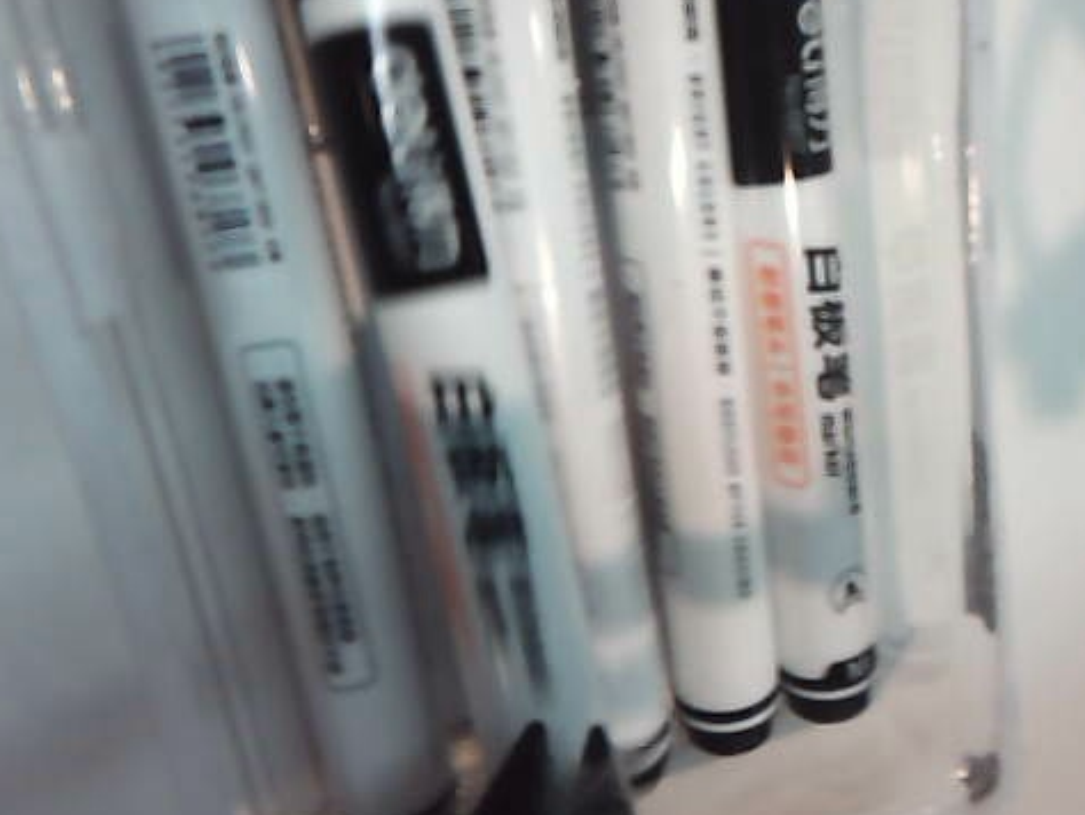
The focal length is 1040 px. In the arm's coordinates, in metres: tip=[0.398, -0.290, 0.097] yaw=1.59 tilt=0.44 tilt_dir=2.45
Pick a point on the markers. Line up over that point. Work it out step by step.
Markers: at (713, 330)
Where the gripper would land: (478, 560)
Error right in the image ≈ 0.028 m
Error up in the image ≈ 0.034 m
Image right, in the arm's axes = (cos(yaw), sin(yaw)) = (cos(1.59), sin(1.59)) = (-0.019, 1.000)
Image up, in the arm's axes = (-sin(yaw), cos(yaw)) = (-1.000, -0.019)
Move = error right · image right + error up · image up = 0.028 · (-0.019, 1.000) + 0.034 · (-1.000, -0.019) = (-0.035, 0.027) m
Goal = tip + move = (0.398, -0.290) + (-0.035, 0.027) = (0.363, -0.263) m
Distance to move = √((-0.035)² + 0.027²) = 0.044 m
Already lined up (within 0.02 m)? 0.044 ≥ 0.02, so no
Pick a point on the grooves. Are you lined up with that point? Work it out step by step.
Grooves: at (937, 262)
Where the gripper would land: (478, 560)
Error right in the image ≈ 0.069 m
Error up in the image ≈ 0.042 m
Image right, in the arm's axes = (cos(yaw), sin(yaw)) = (cos(1.59), sin(1.59)) = (-0.019, 1.000)
Image up, in the arm's axes = (-sin(yaw), cos(yaw)) = (-1.000, -0.019)
Move = error right · image right + error up · image up = 0.069 · (-0.019, 1.000) + 0.042 · (-1.000, -0.019) = (-0.043, 0.068) m
Goal = tip + move = (0.398, -0.290) + (-0.043, 0.068) = (0.355, -0.222) m
Distance to move = √((-0.043)² + 0.068²) = 0.080 m
Lined up (within 0.02 m)? 0.080 ≥ 0.02, so no
